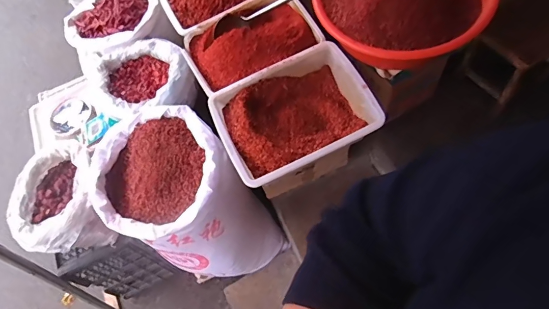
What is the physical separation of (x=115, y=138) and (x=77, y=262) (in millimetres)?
420

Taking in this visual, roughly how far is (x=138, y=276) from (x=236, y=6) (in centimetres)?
103.4

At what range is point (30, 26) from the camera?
222.0 cm

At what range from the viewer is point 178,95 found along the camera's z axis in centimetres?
119.2

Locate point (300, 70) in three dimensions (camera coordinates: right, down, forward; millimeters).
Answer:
(76, -244, 1129)

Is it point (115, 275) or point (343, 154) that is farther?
point (115, 275)

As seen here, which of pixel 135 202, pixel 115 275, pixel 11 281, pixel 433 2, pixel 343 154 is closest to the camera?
pixel 433 2

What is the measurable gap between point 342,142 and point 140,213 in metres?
0.577

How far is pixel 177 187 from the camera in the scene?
104.3 cm

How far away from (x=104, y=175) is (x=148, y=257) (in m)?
0.424

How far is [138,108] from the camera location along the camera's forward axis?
118.7cm

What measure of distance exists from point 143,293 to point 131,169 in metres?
0.685

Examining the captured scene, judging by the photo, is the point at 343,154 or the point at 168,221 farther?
the point at 343,154

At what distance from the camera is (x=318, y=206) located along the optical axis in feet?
4.616

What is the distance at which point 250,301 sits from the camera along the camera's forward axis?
1442mm

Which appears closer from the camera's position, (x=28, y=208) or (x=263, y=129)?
(x=263, y=129)

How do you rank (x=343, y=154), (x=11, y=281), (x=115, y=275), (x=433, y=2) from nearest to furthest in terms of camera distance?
(x=433, y=2), (x=343, y=154), (x=115, y=275), (x=11, y=281)

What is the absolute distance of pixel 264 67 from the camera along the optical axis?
3.672 feet

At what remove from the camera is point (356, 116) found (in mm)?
1108

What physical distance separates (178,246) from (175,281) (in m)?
0.572

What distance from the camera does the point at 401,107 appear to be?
1277 mm

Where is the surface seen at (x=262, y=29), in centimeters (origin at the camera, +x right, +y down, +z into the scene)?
(-3.8, -38.4, 120.1)

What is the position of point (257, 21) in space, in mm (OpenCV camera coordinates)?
(-53, -410, 1206)
